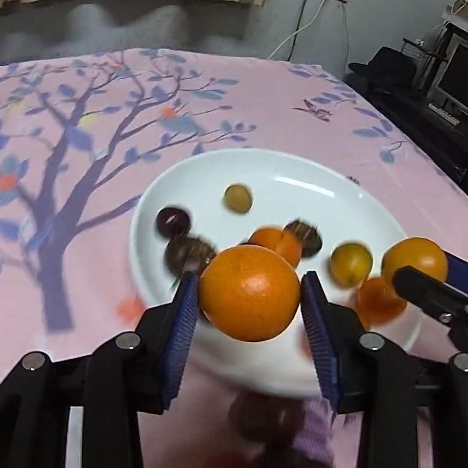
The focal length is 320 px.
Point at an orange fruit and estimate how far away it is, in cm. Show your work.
Position in the image: (248, 288)
Opposite edges: (210, 263), (290, 322)
Size in the image = √((290 - 210)² + (322 - 263)²) = 99 px
Actual size ≈ 3.7 cm
Depth = focal length × actual size / size in the image = 320 × 3.7 / 99 = 12.0 cm
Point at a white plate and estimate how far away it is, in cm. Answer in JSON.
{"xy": [289, 187], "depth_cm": 34.8}
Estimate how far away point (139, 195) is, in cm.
30.0
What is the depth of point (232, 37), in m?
1.040
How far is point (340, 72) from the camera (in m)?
1.294
